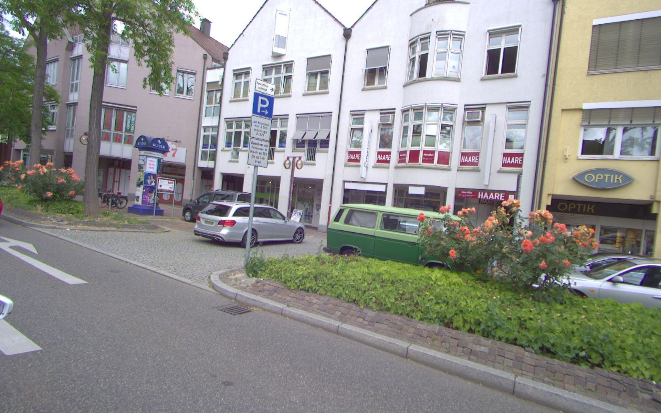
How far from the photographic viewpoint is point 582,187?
13973mm

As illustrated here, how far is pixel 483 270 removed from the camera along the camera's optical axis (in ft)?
22.7

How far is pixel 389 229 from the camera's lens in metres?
10.7

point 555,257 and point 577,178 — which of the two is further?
point 577,178

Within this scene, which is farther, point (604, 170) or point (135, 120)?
point (135, 120)

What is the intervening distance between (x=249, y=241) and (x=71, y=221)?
5.47 metres

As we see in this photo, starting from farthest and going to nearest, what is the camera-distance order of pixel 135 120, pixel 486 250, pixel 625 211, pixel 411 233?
1. pixel 135 120
2. pixel 625 211
3. pixel 411 233
4. pixel 486 250

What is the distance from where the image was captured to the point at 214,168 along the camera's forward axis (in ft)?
89.6

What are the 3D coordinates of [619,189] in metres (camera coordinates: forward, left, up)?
(13.37, -11.31, 0.99)

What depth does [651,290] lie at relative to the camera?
21.8ft

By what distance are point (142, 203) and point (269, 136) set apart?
587 inches

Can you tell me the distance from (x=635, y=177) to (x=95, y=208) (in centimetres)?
2050

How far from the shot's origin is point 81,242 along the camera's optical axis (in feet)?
28.4

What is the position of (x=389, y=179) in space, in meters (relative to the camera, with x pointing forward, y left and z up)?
(18.11, -3.09, 1.85)

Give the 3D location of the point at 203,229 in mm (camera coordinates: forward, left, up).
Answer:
(11408, 4326, -431)

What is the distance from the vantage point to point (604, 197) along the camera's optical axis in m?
13.6

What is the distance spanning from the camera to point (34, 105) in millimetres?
18577

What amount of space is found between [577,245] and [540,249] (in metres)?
0.48

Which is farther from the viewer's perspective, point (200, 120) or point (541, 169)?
point (200, 120)

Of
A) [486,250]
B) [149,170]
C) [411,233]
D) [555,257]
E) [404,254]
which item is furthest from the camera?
[149,170]

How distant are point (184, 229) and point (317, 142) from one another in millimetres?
9375

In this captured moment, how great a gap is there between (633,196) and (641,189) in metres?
0.35

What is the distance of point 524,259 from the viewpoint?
4906 mm
